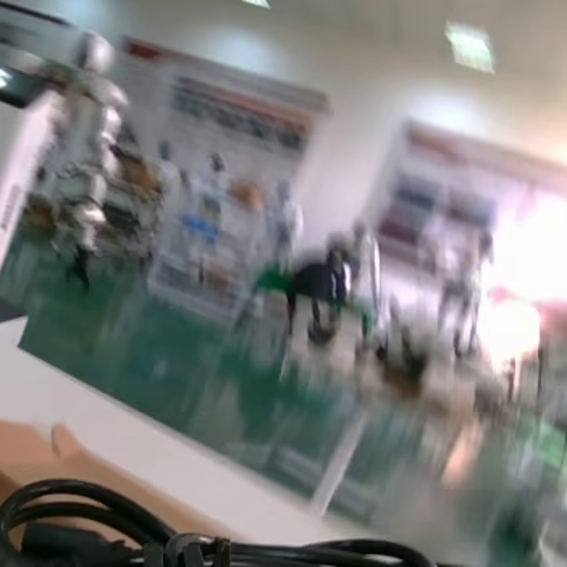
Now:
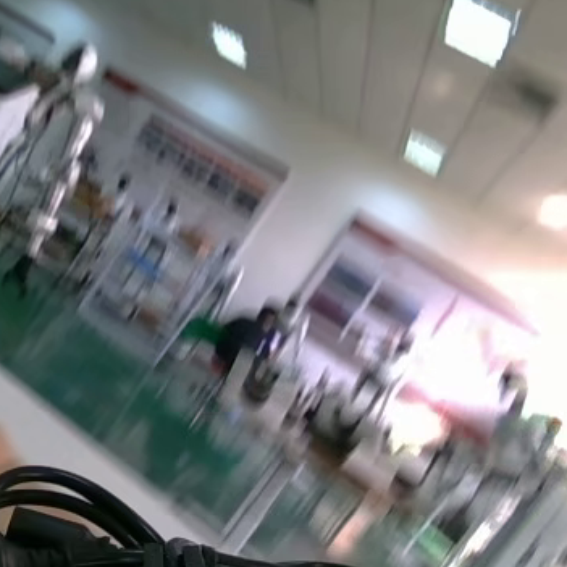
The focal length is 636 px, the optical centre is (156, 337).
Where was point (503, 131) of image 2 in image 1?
[551, 1]
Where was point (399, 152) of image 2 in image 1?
[445, 52]
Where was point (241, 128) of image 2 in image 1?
[271, 67]
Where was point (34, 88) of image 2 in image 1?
[51, 92]
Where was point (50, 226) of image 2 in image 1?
[98, 217]
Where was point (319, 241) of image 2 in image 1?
[373, 163]
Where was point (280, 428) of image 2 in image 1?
[352, 367]
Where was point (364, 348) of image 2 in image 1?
[442, 262]
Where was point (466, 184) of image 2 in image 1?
[521, 68]
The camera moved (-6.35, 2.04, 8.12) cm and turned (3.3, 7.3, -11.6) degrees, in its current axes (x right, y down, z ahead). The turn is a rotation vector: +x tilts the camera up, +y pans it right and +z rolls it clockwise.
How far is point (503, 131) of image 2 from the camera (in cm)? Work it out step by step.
Match in image 1: (551, 1)
Lens distortion: too large to triangulate
Depth ≈ 521.7 cm
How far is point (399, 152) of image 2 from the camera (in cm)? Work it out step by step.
Match in image 1: (445, 52)
Lens distortion: small
Corrected for the turn = (445, 52) rotated by (-3.3, -7.3, 11.6) degrees = (391, 159)
Shift in x = 391 - 399 = -8 px, too small to triangulate
Depth ≈ 667.2 cm
